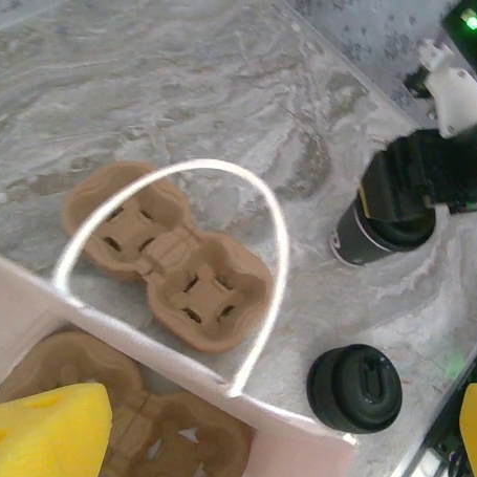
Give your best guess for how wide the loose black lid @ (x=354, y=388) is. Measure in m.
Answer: 0.100 m.
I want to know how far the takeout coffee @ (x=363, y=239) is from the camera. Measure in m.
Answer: 0.428 m.
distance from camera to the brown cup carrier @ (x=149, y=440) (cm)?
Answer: 36.9 cm.
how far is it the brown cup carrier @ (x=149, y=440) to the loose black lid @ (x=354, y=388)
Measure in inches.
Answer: 7.8 in.
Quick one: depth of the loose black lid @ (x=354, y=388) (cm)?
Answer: 40.5 cm.
